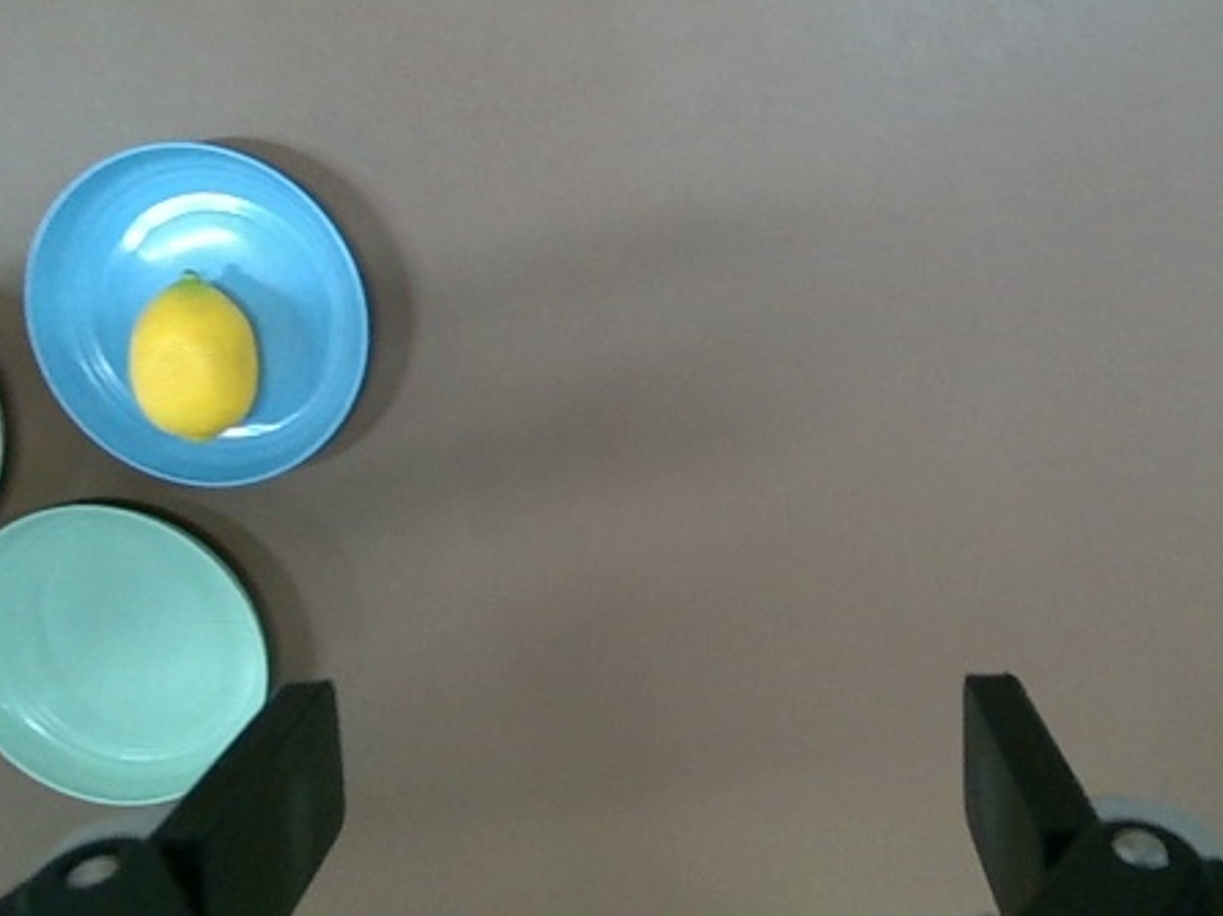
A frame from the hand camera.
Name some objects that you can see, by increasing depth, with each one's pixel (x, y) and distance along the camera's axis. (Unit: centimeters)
1. yellow lemon: [193, 355], 54.5 cm
2. blue plate: [127, 229], 59.0 cm

